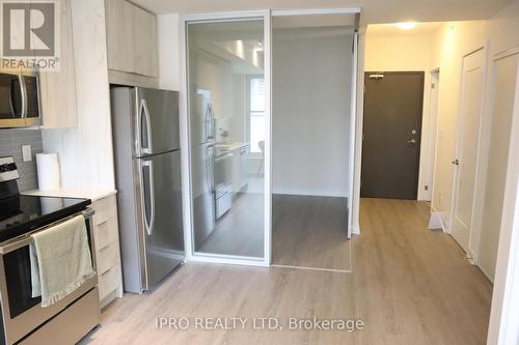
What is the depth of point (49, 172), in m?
2.857
